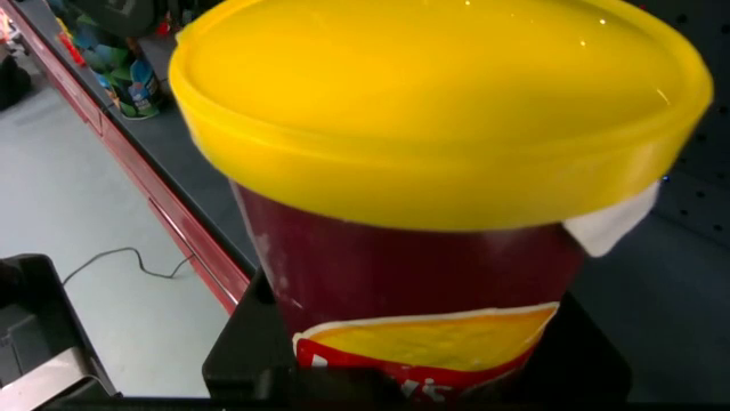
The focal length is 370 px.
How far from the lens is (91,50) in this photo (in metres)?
0.431

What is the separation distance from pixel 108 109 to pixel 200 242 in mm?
312

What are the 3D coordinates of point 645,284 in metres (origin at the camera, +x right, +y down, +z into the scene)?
(0.213, 0.060, 0.281)

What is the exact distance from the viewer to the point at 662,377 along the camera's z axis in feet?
0.785

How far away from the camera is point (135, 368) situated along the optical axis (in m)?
1.201

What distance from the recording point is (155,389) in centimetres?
114.5

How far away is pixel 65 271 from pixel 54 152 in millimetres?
818

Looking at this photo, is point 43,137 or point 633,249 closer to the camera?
point 633,249

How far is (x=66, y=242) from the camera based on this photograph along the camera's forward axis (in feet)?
5.073

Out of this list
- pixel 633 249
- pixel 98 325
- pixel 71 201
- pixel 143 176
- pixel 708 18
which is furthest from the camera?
pixel 71 201

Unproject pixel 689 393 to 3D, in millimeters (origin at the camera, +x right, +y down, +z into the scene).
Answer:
(203, 117, 233)

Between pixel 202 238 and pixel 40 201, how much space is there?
1887mm

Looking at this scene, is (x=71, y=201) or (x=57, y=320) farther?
(x=71, y=201)

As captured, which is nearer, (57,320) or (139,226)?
(57,320)

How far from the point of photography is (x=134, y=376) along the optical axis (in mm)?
1187

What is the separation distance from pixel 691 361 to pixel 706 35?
0.693 feet

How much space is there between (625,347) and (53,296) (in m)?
0.673

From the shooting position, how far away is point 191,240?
1.267 ft

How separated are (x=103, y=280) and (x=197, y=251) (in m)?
1.344

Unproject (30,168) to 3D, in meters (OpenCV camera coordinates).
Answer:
(-1.671, -0.186, 1.865)

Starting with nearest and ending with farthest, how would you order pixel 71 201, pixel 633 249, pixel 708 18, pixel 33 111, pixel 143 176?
pixel 708 18 → pixel 633 249 → pixel 143 176 → pixel 71 201 → pixel 33 111

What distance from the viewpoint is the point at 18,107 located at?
7.281 feet

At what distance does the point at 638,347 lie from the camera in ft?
0.825
